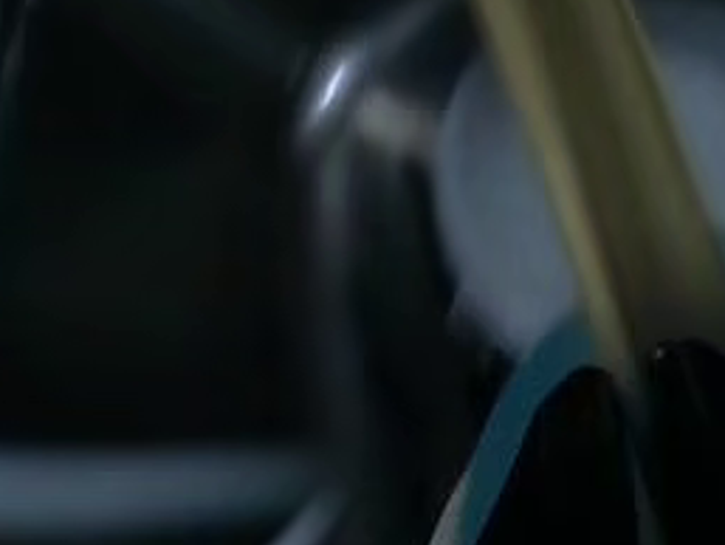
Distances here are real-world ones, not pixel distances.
Between point (69, 35) and point (190, 120), the distance is 6.6 centimetres.
From the lens, point (190, 120) is about 57.0 centimetres away.
The estimated depth of point (641, 458) from the camera is 8.9 centimetres.
From the lens, point (379, 343) is about 52.4 centimetres away.
The range from the camera to point (69, 35) is 54.2 centimetres.
Point (49, 21) has a depth from the camera of 53.7 centimetres.
